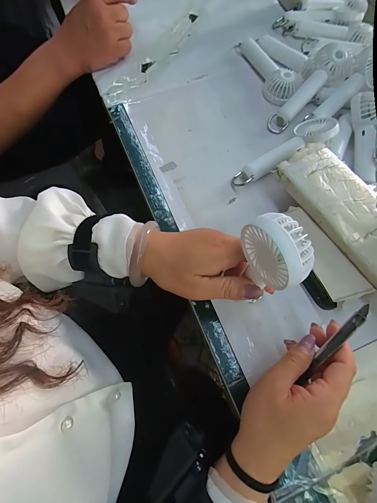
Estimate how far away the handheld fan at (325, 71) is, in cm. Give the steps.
Endpoints: (267, 127), (348, 49)
Physical size ≈ 17.4 cm
Size in the image = √((348 − 267)² + (127 − 49)²) = 112 px
Focal length ≈ 270 px
Distance from the camera = focal length × physical size ÷ size in the image = 270 × 17.4 ÷ 112 = 41.9 cm
